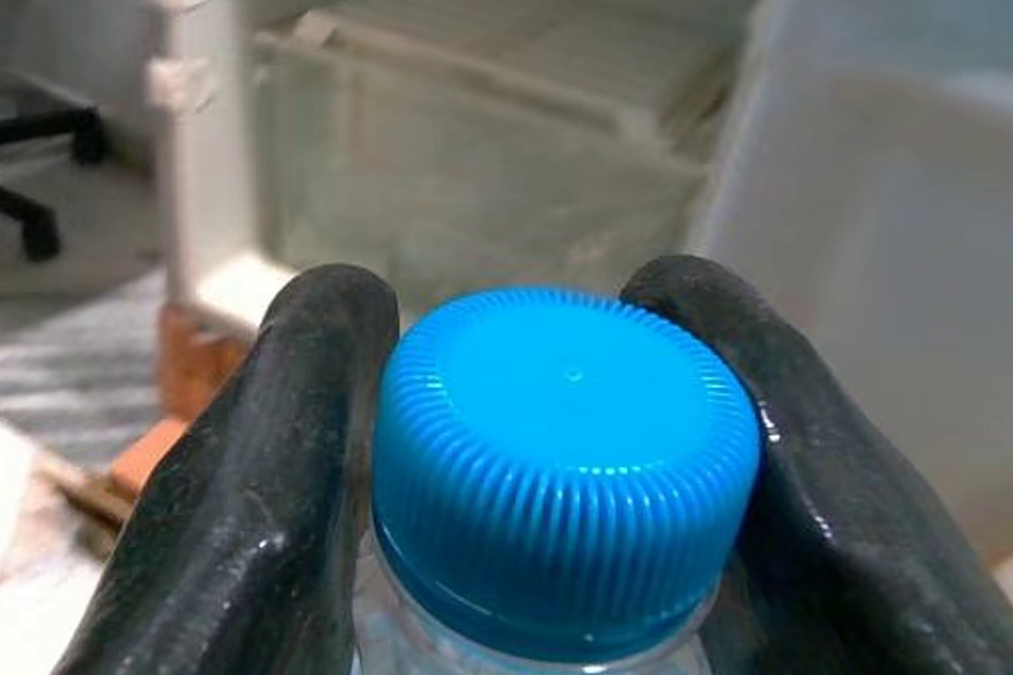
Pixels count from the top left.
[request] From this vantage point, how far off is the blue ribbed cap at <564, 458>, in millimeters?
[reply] 59 mm.
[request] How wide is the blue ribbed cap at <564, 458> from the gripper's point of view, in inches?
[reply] 1.2 in.
